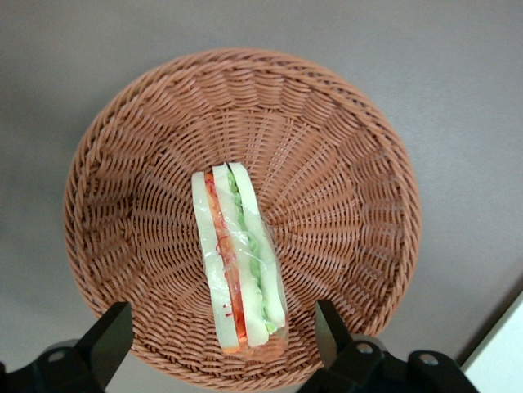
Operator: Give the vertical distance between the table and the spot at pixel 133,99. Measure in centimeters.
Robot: 5.6 cm.
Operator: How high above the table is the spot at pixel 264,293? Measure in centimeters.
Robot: 11.3 cm.
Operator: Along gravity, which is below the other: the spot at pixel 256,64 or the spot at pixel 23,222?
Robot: The spot at pixel 23,222.
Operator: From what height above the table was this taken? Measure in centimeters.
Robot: 29.7 cm.
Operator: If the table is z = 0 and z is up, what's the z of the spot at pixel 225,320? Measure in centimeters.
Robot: 12.2 cm.
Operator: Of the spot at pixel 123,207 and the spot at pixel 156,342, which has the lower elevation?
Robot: The spot at pixel 123,207.
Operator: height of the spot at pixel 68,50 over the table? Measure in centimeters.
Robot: 0.0 cm.
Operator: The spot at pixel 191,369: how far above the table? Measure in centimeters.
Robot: 5.5 cm.
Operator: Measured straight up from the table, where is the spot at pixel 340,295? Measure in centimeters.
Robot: 1.9 cm.
